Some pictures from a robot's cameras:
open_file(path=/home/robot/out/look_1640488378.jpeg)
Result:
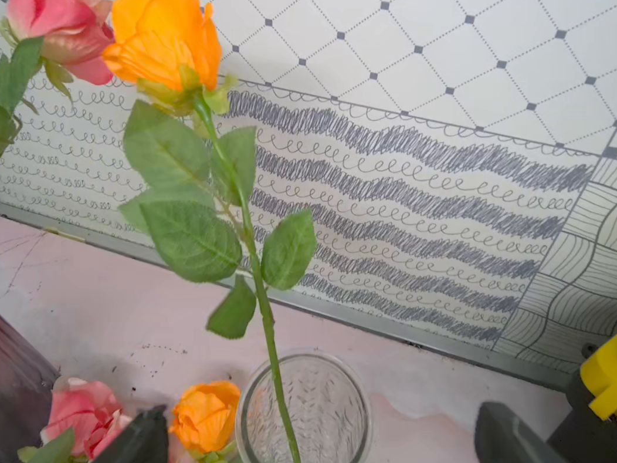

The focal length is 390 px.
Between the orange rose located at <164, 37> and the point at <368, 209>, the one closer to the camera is the orange rose located at <164, 37>.
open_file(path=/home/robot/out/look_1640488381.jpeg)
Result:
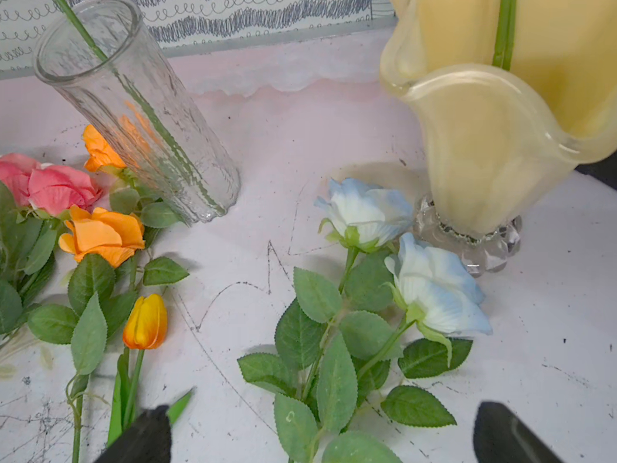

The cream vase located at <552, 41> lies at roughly 21.8 cm from the camera.
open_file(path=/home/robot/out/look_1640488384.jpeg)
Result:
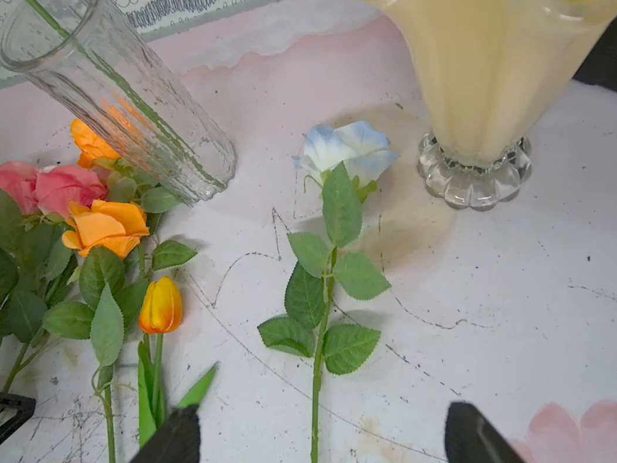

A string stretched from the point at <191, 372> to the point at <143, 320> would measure 5.9 cm.
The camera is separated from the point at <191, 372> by 35.4 cm.
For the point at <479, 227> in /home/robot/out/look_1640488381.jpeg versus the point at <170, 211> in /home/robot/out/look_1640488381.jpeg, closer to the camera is the point at <479, 227> in /home/robot/out/look_1640488381.jpeg.
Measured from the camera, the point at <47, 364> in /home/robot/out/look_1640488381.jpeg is 39.0 cm away.
